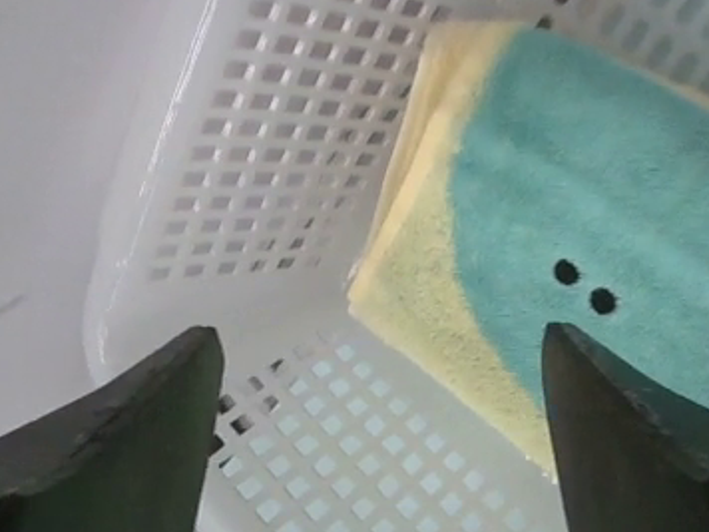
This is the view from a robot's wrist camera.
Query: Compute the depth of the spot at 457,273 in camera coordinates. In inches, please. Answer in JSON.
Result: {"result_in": 10.4}
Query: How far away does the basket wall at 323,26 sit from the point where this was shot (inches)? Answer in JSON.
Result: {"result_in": 9.6}
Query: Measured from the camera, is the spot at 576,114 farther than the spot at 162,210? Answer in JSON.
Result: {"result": false}
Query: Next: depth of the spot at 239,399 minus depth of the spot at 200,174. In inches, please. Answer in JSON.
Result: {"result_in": 1.6}
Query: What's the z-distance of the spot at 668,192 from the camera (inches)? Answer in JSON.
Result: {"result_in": 8.5}
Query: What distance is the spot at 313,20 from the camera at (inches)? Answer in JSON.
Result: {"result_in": 9.4}
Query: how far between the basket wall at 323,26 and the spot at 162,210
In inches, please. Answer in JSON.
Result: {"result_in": 3.2}
